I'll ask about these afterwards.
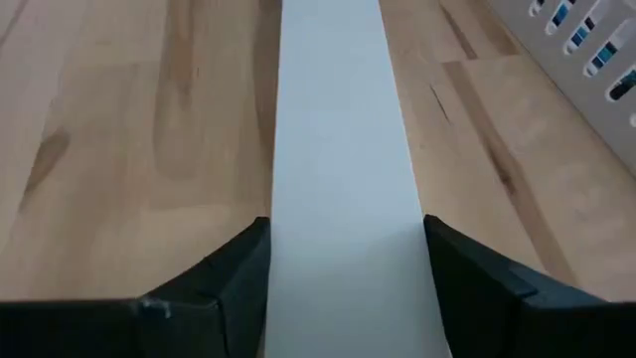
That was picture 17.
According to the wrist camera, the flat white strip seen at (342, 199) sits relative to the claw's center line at 15 millimeters up.
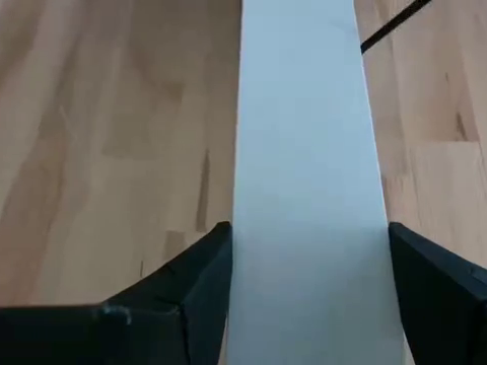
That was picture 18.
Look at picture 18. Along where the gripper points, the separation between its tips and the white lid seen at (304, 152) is 17 millimeters.
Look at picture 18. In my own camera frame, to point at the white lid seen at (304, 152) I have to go up.
